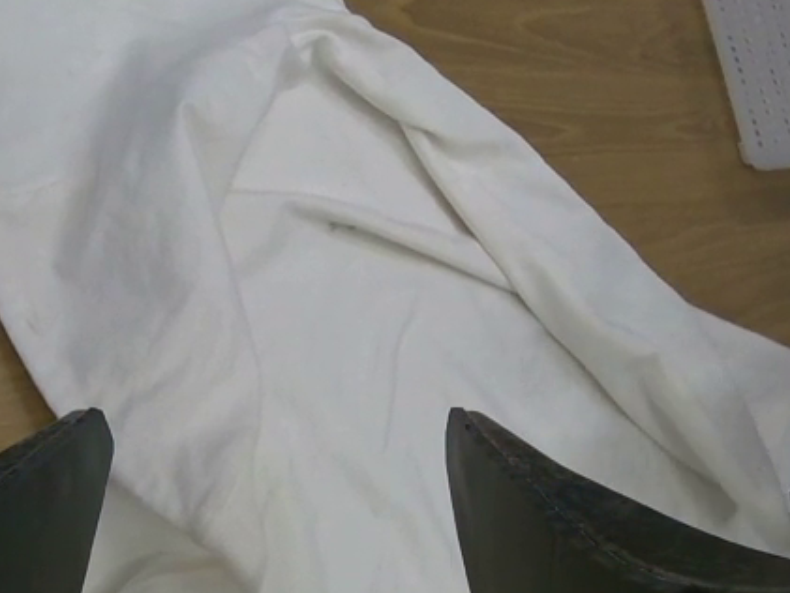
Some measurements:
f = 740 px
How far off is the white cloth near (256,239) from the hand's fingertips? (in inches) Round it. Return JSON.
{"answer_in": 7}

